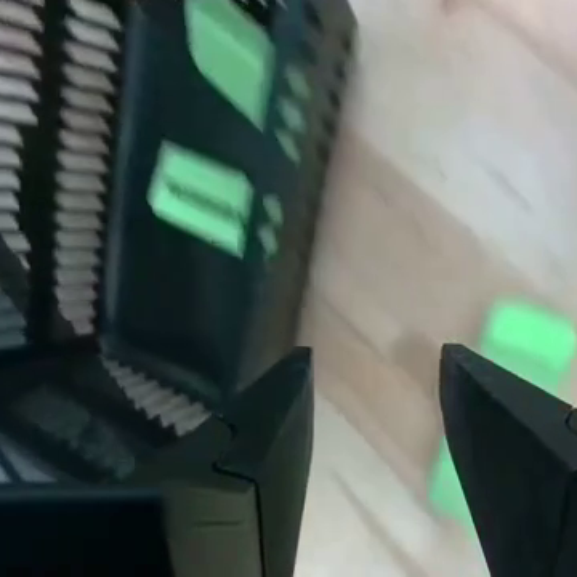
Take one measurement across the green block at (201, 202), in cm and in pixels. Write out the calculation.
Actual size ≈ 2.3 cm
Edges: (189, 231), (219, 162)
Size in pixels = √((219 − 189)² + (231 − 162)²) = 75 px
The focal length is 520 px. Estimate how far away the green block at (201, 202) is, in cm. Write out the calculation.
Depth = focal length × actual size / size in pixels = 520 × 2.3 / 75 = 15.9 cm
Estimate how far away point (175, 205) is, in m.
0.162
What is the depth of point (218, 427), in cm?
7.0
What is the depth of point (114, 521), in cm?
3.3
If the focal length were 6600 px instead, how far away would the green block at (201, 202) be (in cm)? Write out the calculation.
Depth = focal length × actual size / size in pixels = 6600 × 2.3 / 75 = 202.4 cm
